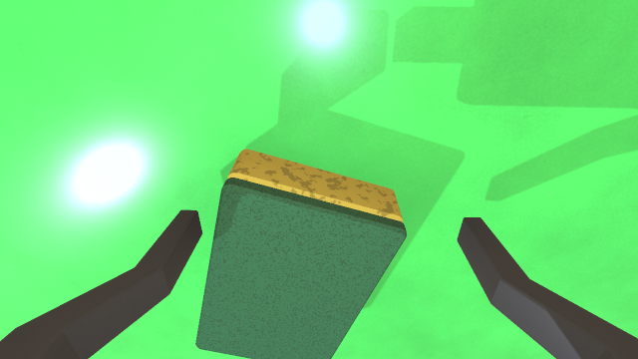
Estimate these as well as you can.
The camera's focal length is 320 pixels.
Operator: The sponge seen at (293, 258) is to the right of the end effector, true?
A: No
B: Yes
Robot: A
Operator: The surface at (536, 21) is to the right of the end effector, true?
A: Yes
B: No
Robot: A
Operator: The surface at (459, 322) is to the right of the end effector, true?
A: No
B: Yes
Robot: B
